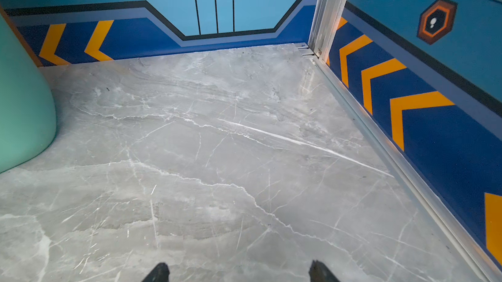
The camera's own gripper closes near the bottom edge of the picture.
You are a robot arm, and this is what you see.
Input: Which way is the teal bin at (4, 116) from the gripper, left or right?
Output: left
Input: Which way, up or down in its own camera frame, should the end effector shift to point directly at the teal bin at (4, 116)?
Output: up
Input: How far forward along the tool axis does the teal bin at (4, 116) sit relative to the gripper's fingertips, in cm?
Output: 15.0
